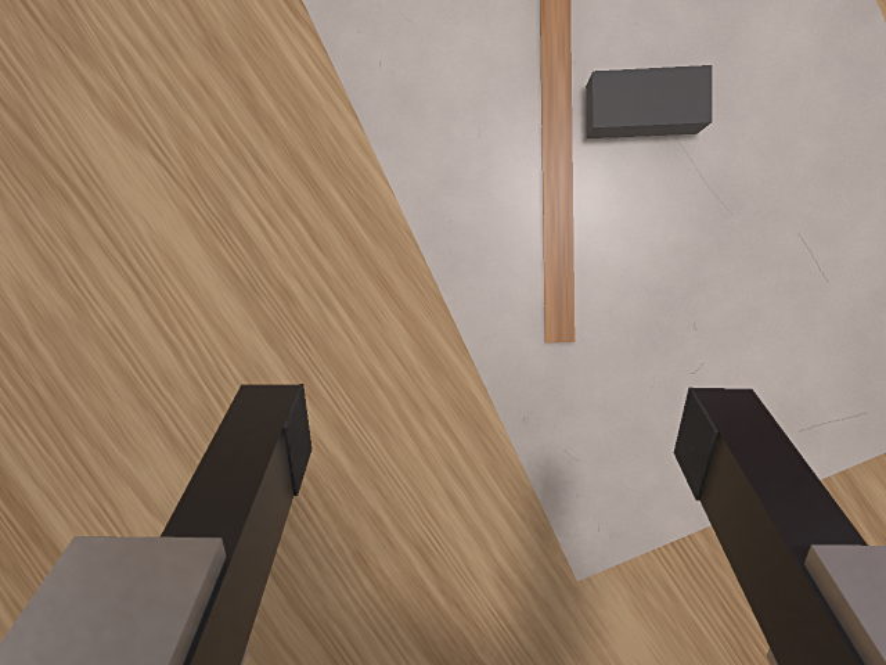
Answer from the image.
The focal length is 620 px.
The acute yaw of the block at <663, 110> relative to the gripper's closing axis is 2°.
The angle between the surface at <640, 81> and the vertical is 90°.
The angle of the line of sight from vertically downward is 6°.
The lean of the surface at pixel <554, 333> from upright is 90°.
